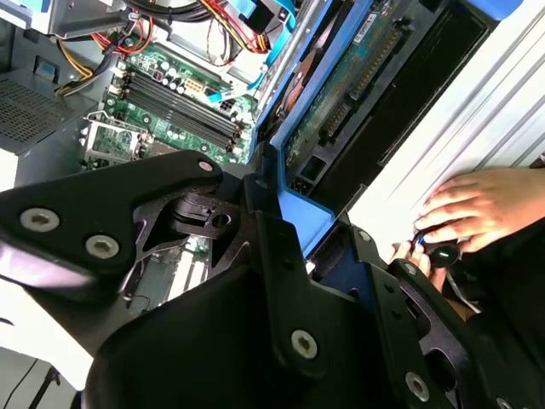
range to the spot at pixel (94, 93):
39.2 cm
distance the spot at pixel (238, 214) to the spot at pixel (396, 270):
6.0 cm
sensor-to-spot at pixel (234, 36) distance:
29.7 cm
